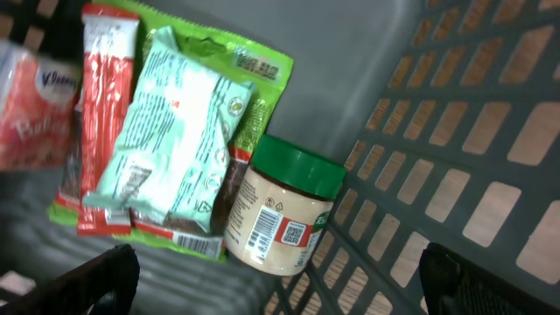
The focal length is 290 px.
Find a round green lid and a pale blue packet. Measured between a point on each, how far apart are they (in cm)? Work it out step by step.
Round green lid: pixel (290, 164), depth ~ 17.5 cm
Pale blue packet: pixel (162, 178), depth ~ 18.3 cm
Offset across the image ~ 8.3 cm
Depth offset = 18.3 - 17.5 = 0.8 cm
Straight-line distance = sqrt(offset across the image**2 + depth offset**2) = sqrt(8.3**2 + 0.8**2) = 8.3 cm
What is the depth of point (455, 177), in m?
0.134
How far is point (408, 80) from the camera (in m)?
0.200
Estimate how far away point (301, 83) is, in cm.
22.8
